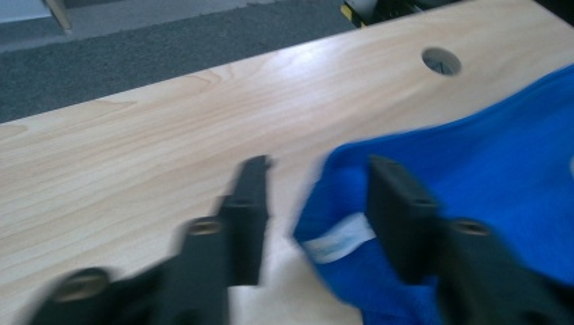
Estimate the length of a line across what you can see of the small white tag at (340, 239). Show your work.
Real size ≈ 1.8 cm
Opposite edges: (333, 228), (348, 253)
Size in pixels = sqrt((348 - 333)^2 + (253 - 228)^2) = 29 px
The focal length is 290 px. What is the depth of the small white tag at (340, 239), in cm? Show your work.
Depth = focal length * real size / size in pixels = 290 * 1.8 / 29 = 18.0 cm
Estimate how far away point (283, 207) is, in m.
0.233
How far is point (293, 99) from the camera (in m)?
0.291
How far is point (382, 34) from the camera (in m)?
0.361
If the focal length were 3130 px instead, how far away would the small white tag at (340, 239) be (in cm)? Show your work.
Depth = focal length * real size / size in pixels = 3130 * 1.8 / 29 = 194.3 cm
